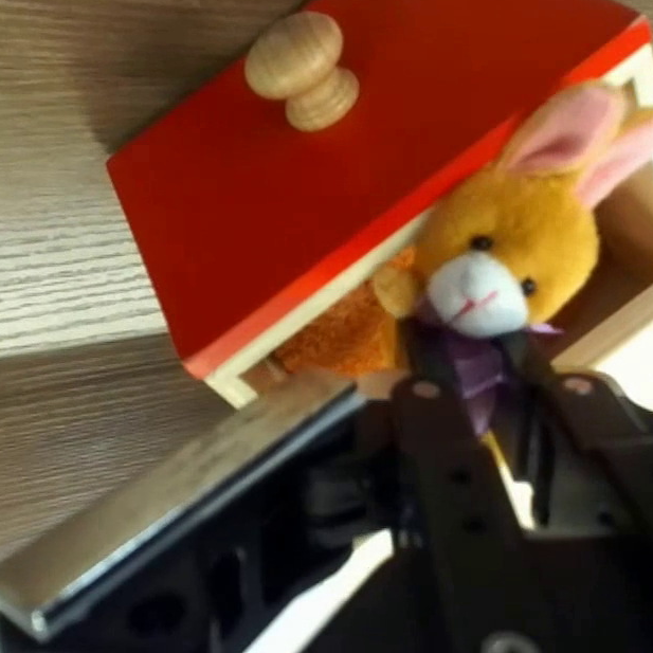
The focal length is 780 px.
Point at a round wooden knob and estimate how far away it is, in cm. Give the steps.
Location: (295, 74)
Opposite edges: (267, 29), (347, 109)
Span in pixels = sqrt((347 - 267)**2 + (109 - 29)**2) = 113 px
Physical span ~ 2.7 cm
Depth = focal length * physical span / span in pixels = 780 * 2.7 / 113 = 18.6 cm
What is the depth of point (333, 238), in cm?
16.1
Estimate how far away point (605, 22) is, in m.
0.158
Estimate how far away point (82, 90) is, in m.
0.214
